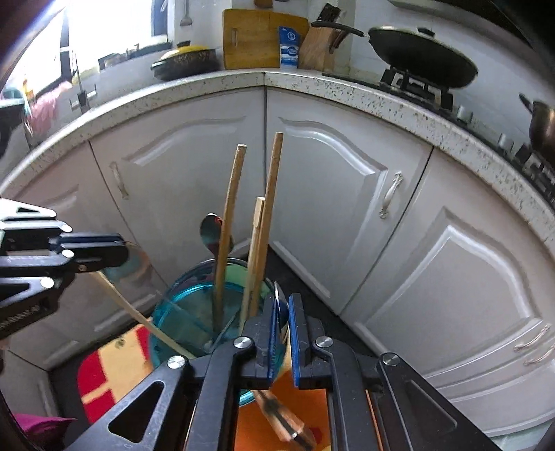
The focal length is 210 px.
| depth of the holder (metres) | 0.188 |
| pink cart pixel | Can't see any pink cart |
